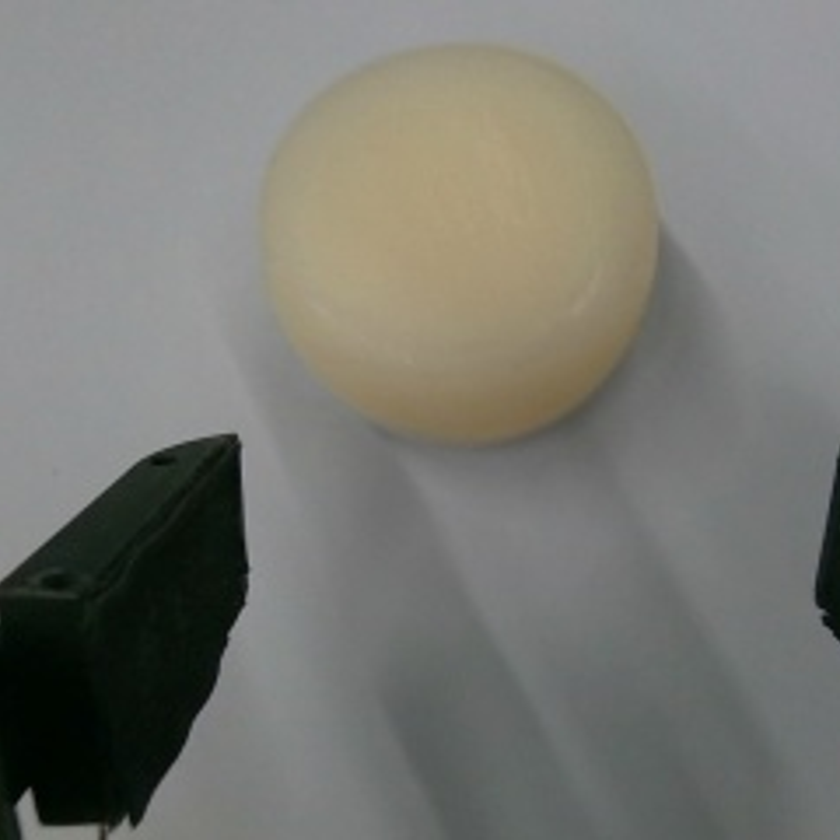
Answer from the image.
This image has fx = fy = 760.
### Jaw opening for the soap bar at (460,239)? I need it in centimeters. Just the number.
6.1

### Checking: how far is the soap bar at (460,239) from my camera right now? I need it in centimeters. Just the number.
11.3

